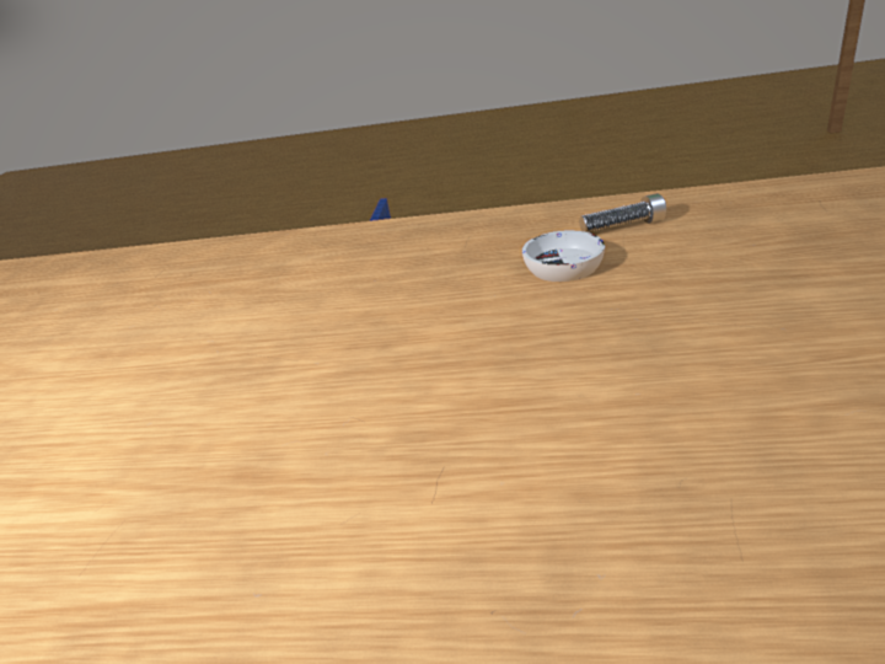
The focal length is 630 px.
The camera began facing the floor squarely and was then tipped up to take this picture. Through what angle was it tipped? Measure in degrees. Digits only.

59

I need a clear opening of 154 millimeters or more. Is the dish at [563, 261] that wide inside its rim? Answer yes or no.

no

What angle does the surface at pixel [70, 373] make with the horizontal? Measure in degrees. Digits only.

0

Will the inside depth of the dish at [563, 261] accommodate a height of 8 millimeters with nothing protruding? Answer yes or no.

yes

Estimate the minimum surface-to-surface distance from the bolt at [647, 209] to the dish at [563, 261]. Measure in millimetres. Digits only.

25

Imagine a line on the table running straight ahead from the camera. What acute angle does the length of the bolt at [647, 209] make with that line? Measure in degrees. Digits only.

82

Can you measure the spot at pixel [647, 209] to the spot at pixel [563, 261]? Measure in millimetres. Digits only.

127

